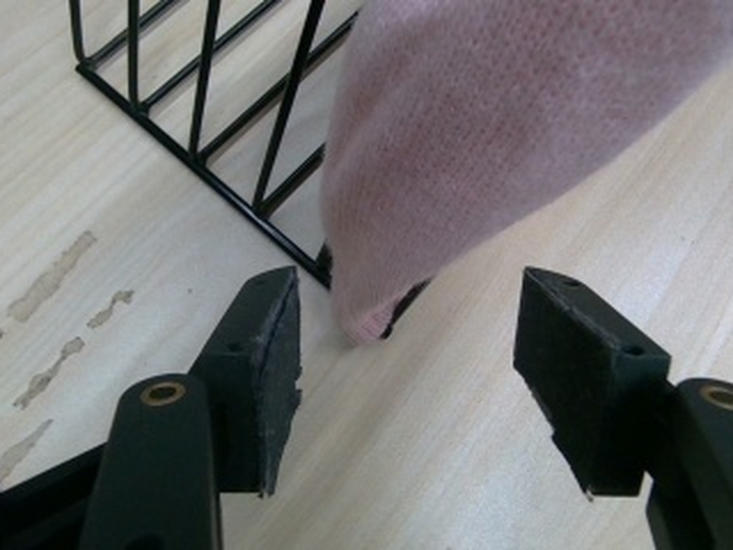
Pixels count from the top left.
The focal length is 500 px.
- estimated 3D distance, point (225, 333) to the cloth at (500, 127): 2 inches.
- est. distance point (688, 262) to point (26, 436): 10 inches.
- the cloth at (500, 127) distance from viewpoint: 3 inches.
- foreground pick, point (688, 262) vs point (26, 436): Point (26, 436).
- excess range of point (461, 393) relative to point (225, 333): 4 inches.
